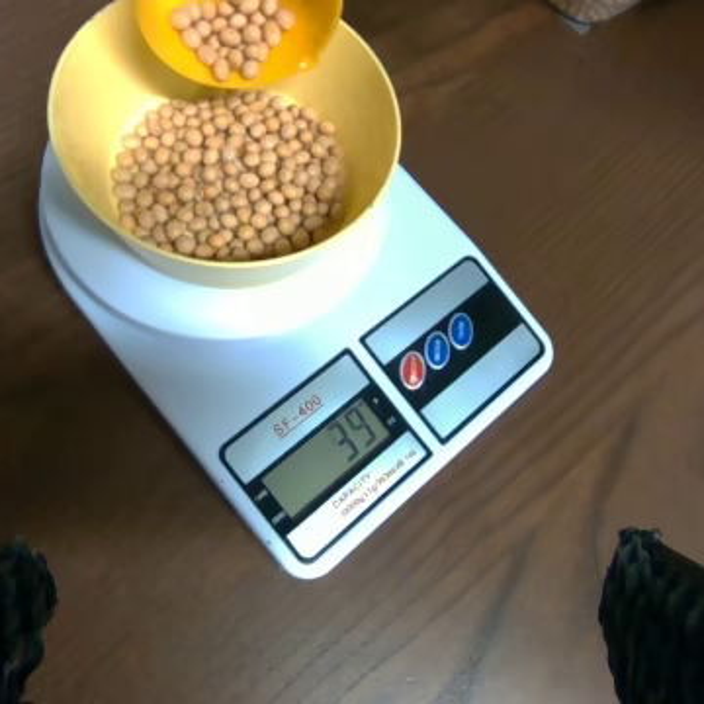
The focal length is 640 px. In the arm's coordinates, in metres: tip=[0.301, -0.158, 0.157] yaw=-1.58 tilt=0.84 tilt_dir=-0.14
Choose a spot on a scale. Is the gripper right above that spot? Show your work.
Scale: pixel (194, 372)
Where the gripper would land: (271, 592)
Gap right in the image ≈ -0.035 m
Gap up in the image ≈ 0.080 m
Image right, in the arm's axes = (cos(yaw), sin(yaw)) = (cos(-1.58), sin(-1.58)) = (-0.009, -1.000)
Image up, in the arm's axes = (-sin(yaw), cos(yaw)) = (1.000, -0.009)
Move = gap right × image right + gap up × image up = -0.035 × (-0.009, -1.000) + 0.080 × (1.000, -0.009) = (0.080, 0.034) m
New position = tip + move = (0.301, -0.158) + (0.080, 0.034) = (0.381, -0.124) m
Length of the move = √(0.080² + 0.034²) = 0.087 m
Lined up (within 0.02 m)? 0.087 ≥ 0.02, so no
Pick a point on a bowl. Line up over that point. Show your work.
Bowl: pixel (85, 98)
Where the gripper would land: (271, 592)
Gap right in the image ≈ -0.077 m
Gap up in the image ≈ 0.162 m
Image right, in the arm's axes = (cos(yaw), sin(yaw)) = (cos(-1.58), sin(-1.58)) = (-0.009, -1.000)
Image up, in the arm's axes = (-sin(yaw), cos(yaw)) = (1.000, -0.009)
Move = gap right × image right + gap up × image up = -0.077 × (-0.009, -1.000) + 0.162 × (1.000, -0.009) = (0.163, 0.076) m
New position = tip + move = (0.301, -0.158) + (0.163, 0.076) = (0.464, -0.082) m
Length of the move = √(0.163² + 0.076²) = 0.180 m
Lined up already (within 0.02 m)? 0.180 ≥ 0.02, so no
